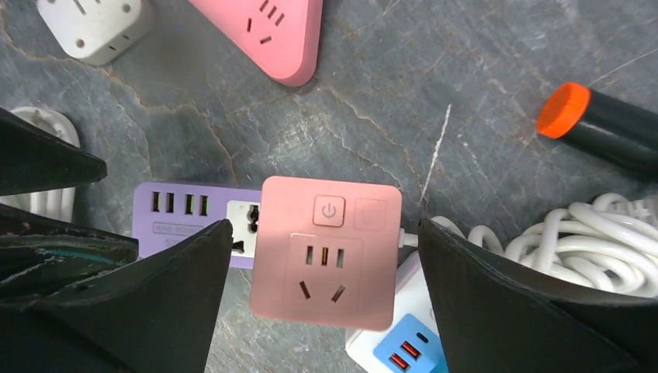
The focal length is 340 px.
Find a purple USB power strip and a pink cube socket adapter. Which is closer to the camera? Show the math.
Purple USB power strip: pixel (172, 214), depth: about 20.7 cm
Pink cube socket adapter: pixel (325, 262), depth: about 13.8 cm
Depths: 13.8 < 20.7
Closer: pink cube socket adapter
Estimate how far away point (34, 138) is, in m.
0.150
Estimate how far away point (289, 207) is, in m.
0.140
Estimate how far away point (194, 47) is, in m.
0.232
